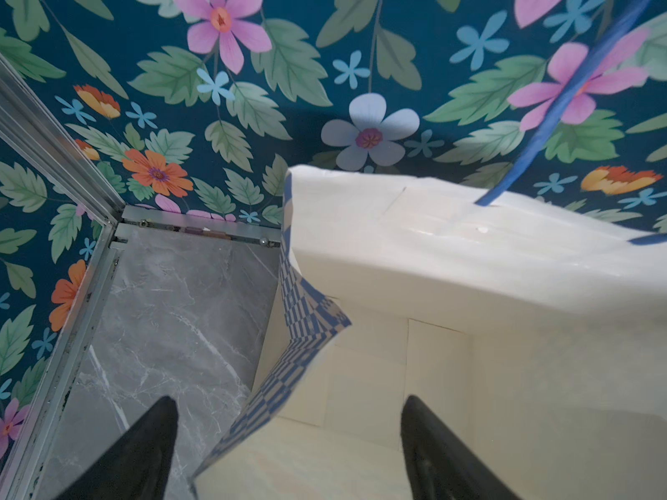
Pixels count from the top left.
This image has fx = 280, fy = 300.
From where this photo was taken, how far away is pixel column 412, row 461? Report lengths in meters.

approx. 0.084 m

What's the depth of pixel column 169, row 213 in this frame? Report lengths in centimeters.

approx. 40.8 cm

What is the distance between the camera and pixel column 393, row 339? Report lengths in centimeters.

approx. 39.5 cm

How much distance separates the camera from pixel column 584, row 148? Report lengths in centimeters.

approx. 28.7 cm

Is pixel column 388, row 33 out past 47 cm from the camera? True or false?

false

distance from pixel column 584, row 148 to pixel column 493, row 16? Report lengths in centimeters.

approx. 16.3 cm

